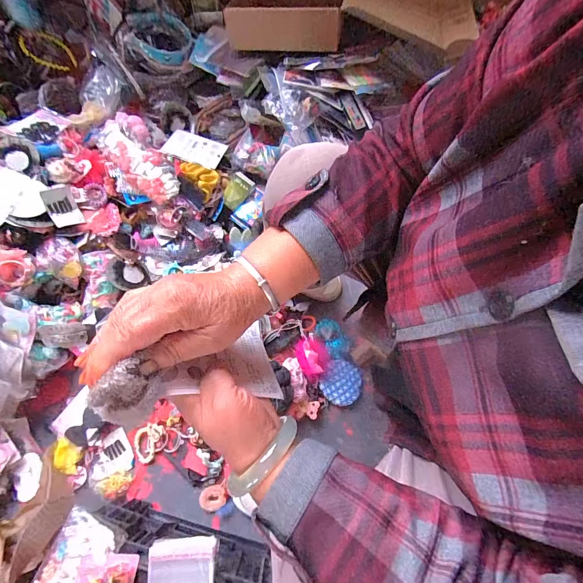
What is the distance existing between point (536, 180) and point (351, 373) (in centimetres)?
64.5

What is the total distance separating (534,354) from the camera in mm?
186

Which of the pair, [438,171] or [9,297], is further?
[9,297]

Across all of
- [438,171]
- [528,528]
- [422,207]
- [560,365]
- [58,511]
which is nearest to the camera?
[560,365]

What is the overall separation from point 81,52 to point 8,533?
4.102 feet

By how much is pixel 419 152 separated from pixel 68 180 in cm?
80.6

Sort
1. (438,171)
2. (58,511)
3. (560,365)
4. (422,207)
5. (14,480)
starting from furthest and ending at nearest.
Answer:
(14,480) → (58,511) → (422,207) → (438,171) → (560,365)

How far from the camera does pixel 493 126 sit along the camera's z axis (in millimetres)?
205

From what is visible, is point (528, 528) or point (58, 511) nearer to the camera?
point (528, 528)

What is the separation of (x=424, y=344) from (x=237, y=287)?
0.150 meters

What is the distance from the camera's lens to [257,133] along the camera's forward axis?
92.2cm

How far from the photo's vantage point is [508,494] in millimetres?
207

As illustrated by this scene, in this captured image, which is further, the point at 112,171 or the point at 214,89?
the point at 214,89

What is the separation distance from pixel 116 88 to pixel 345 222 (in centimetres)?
97.6

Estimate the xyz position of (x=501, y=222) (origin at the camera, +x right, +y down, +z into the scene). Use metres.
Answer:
(0.116, -0.038, 0.186)

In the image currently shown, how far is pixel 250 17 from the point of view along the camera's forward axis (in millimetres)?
782

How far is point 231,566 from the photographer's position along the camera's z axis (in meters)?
0.589

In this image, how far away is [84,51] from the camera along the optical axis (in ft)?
3.419

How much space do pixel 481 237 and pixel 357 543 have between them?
8.52 inches

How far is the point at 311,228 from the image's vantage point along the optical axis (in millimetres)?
293

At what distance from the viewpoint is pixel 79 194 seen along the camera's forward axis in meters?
0.785

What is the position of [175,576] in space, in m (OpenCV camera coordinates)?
(-0.173, 0.427, 0.503)

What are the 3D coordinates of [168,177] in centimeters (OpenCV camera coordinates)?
(-29.8, -27.8, 81.7)
